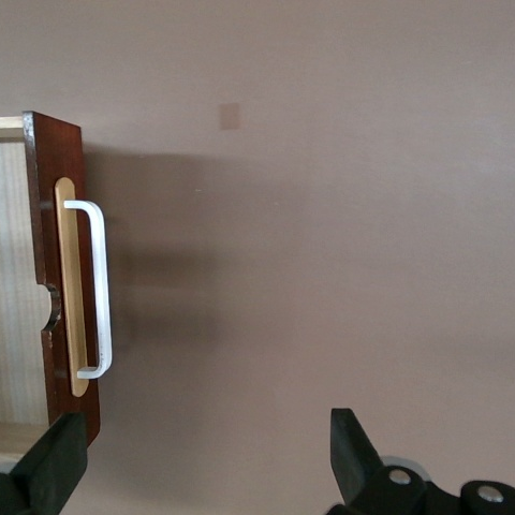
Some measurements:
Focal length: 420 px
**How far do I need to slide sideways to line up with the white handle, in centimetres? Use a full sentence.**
The lateral offset of the white handle from the gripper fingertips is 12.9 centimeters left.

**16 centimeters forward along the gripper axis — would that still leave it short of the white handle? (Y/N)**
Y.

